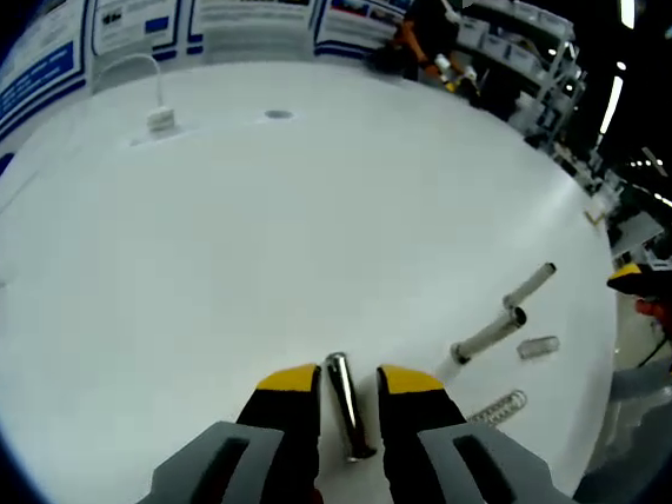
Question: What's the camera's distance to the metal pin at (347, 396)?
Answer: about 4 inches

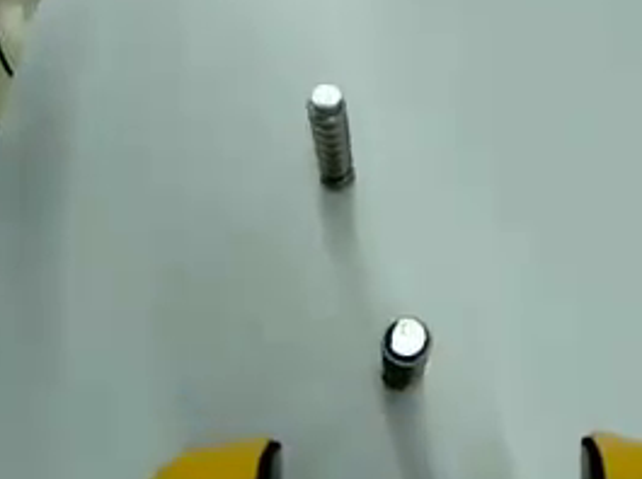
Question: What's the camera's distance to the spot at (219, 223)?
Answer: about 9 inches

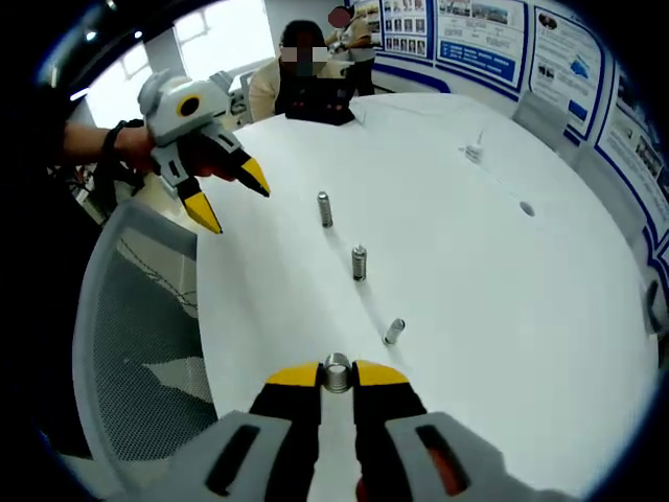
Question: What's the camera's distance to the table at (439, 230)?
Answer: about 12 inches

